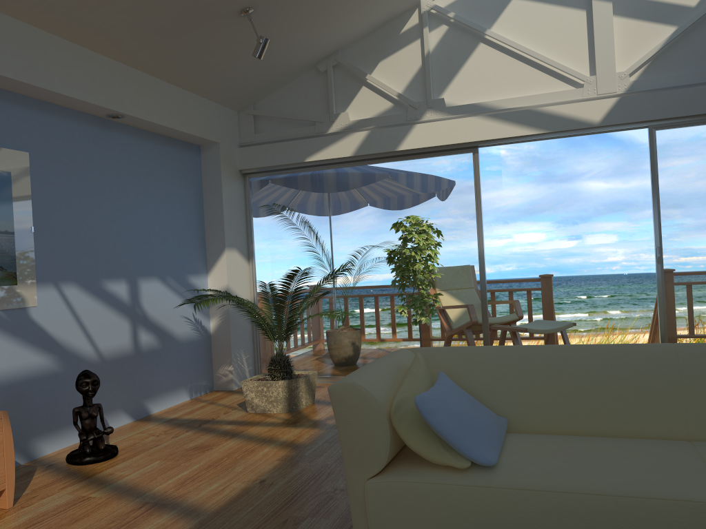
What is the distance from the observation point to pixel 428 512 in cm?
199

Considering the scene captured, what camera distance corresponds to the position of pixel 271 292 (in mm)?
5016

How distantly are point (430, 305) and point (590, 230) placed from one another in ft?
24.1

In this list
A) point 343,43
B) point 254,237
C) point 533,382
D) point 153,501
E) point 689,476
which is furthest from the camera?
point 254,237

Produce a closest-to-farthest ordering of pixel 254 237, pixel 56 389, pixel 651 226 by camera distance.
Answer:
1. pixel 56 389
2. pixel 254 237
3. pixel 651 226

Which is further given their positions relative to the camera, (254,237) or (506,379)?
(254,237)

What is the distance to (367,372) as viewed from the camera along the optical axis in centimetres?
228

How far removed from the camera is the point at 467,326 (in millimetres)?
5132

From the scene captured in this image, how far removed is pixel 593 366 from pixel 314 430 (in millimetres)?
2020

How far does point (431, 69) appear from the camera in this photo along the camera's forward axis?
517 cm

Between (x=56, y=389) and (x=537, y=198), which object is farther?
(x=537, y=198)

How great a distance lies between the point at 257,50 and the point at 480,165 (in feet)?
25.2

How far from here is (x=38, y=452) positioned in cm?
368

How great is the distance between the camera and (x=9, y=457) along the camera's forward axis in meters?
2.89

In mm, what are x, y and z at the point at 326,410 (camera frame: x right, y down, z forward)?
(-195, 1069, 4483)

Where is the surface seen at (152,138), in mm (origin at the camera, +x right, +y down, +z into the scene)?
(-1595, -998, 4851)

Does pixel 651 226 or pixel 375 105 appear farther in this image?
pixel 651 226

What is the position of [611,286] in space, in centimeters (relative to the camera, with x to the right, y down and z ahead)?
(456, 40, 1080)

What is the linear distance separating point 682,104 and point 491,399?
3.15 m

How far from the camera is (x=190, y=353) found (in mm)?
5181

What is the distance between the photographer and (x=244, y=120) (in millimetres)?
5718

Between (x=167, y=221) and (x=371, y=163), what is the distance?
1.81 m

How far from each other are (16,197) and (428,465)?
2.92 metres
